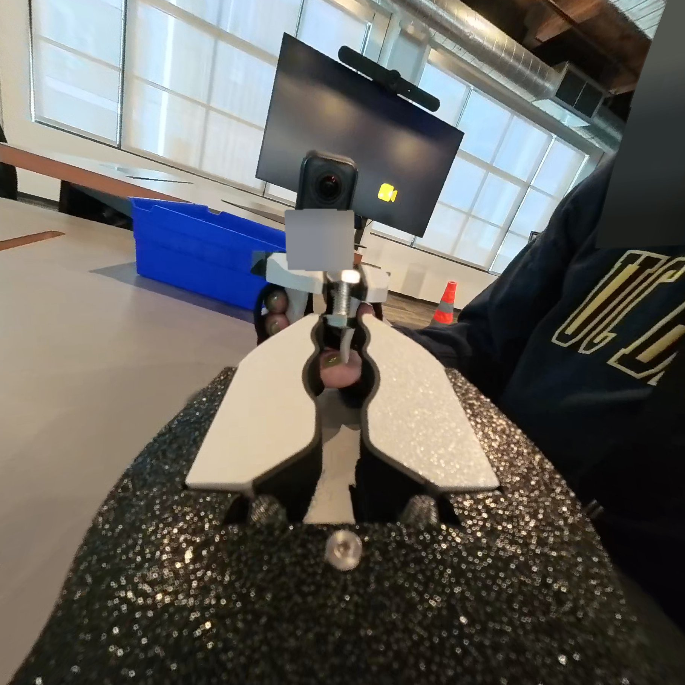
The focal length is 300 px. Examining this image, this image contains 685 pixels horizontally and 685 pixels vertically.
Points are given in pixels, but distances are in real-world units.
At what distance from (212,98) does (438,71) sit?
2633 mm

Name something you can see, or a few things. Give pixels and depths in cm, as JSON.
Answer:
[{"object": "bolt", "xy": [341, 298], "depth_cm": 12.8}]

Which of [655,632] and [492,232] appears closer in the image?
[655,632]

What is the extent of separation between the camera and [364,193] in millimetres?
2744

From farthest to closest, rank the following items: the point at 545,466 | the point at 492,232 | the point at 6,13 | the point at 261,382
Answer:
the point at 492,232
the point at 6,13
the point at 261,382
the point at 545,466

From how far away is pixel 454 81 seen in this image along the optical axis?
365.8cm

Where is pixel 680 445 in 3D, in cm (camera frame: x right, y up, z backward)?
(19.4, -5.9, -17.7)

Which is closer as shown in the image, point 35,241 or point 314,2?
point 35,241

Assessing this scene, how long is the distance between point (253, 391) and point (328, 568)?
49 millimetres

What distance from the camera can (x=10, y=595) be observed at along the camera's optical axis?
0.113 meters

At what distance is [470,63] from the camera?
3.255m

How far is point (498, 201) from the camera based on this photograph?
4492 mm

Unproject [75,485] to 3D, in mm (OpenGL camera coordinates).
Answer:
(-137, -73, -155)

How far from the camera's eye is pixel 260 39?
123.03 inches

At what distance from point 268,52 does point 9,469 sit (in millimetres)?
4415

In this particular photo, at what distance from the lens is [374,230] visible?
4246 millimetres

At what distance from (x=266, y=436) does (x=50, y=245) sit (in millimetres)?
560

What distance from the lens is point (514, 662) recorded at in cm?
4.0
